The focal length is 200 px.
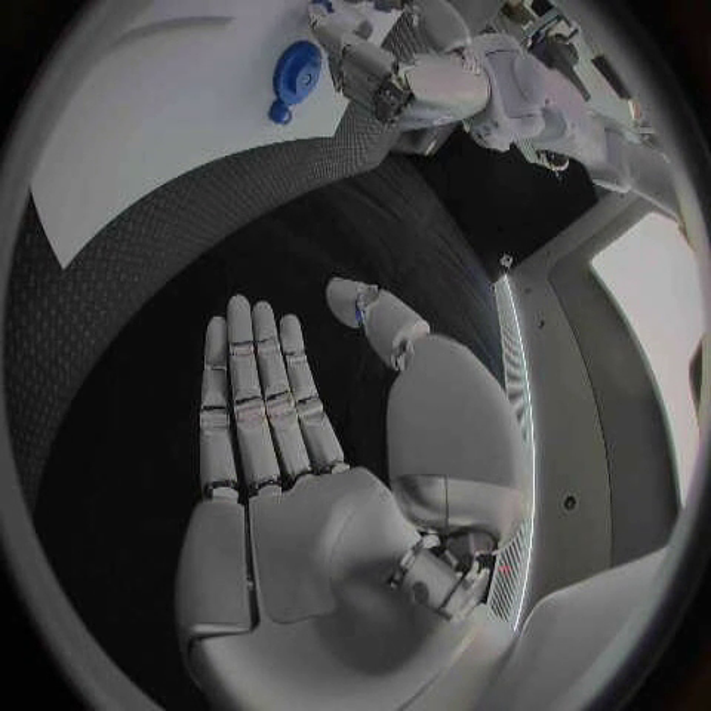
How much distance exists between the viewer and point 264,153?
7.40 inches

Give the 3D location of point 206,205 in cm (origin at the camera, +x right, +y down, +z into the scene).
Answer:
(-16.5, -13.7, 16.8)

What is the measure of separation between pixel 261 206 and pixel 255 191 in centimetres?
4.2

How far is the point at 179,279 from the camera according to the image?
194 mm

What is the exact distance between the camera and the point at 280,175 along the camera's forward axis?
25.3 cm

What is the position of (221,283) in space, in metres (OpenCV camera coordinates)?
(-0.179, -0.078, 0.234)

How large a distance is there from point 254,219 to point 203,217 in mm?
119

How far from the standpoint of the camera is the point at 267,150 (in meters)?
0.188

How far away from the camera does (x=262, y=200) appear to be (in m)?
0.264

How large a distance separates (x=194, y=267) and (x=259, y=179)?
0.132 meters

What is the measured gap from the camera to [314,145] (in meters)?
0.259

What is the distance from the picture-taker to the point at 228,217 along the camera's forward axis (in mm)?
218

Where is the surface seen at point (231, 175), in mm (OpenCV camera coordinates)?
(-138, -167, 171)

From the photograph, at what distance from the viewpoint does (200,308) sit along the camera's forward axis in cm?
20.9

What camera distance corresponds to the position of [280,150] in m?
0.207
